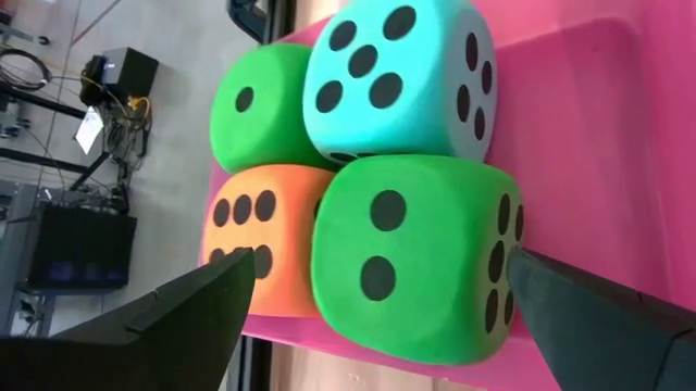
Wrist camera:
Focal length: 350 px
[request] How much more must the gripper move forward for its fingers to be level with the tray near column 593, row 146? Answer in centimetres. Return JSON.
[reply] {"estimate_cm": 7.7}
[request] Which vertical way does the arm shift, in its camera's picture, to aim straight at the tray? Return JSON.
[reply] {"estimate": "up"}
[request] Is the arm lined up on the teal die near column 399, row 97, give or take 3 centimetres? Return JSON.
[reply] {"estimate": false}
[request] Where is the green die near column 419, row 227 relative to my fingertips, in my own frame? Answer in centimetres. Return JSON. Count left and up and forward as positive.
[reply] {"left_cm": -1.5, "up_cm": 0.0, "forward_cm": 2.4}
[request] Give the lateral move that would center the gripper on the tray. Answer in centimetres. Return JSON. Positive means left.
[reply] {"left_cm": -11.0}
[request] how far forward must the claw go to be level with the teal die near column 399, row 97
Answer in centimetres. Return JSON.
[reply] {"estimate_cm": 5.9}
